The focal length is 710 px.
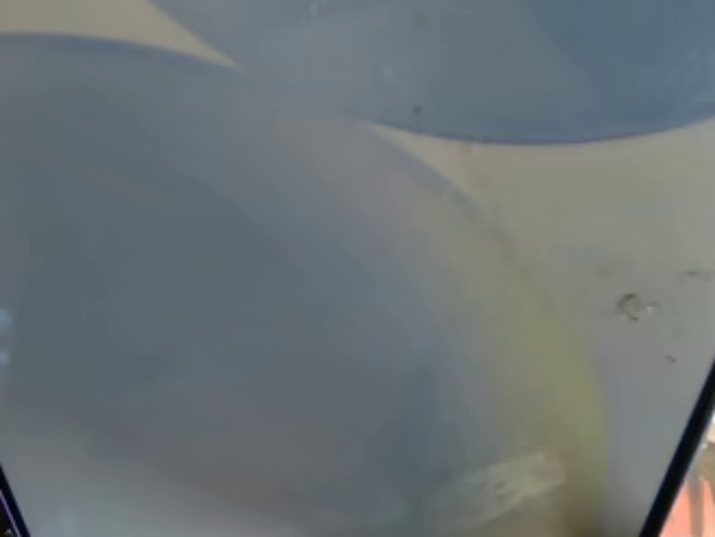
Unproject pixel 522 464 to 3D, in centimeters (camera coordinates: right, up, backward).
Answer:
(1.7, -2.0, -7.3)

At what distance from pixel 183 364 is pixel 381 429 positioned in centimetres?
2.1

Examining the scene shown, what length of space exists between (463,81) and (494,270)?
17 mm

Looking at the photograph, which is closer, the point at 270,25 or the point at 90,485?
the point at 270,25

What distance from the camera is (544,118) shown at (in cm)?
5.5

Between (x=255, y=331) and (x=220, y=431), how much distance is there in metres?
0.013

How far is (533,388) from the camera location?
2.68 inches

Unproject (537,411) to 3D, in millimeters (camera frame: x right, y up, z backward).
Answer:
(18, -14, -69)

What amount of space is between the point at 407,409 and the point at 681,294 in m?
0.027

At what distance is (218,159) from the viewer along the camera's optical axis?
5.6cm

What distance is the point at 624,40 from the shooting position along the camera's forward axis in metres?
0.052

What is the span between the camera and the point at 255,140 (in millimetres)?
56

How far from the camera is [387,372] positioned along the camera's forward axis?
2.63 inches

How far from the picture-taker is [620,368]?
0.220ft

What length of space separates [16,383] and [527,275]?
0.160 feet

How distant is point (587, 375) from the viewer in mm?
67

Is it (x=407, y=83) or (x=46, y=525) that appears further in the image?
(x=46, y=525)

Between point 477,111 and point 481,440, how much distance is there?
0.034m

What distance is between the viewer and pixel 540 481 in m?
0.074

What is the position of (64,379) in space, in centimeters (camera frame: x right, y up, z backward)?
(-2.8, -1.1, -6.6)
